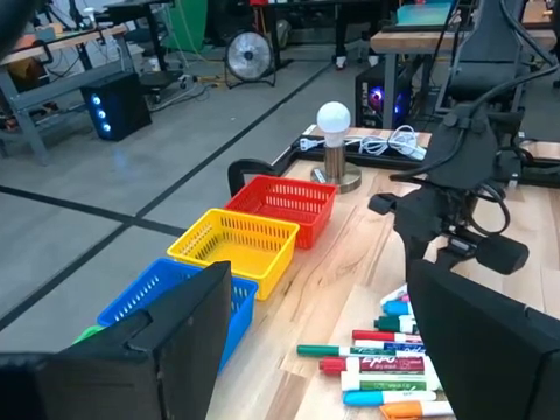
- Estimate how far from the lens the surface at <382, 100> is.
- About 242.2 centimetres
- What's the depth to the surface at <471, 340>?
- About 7.6 centimetres
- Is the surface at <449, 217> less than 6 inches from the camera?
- No
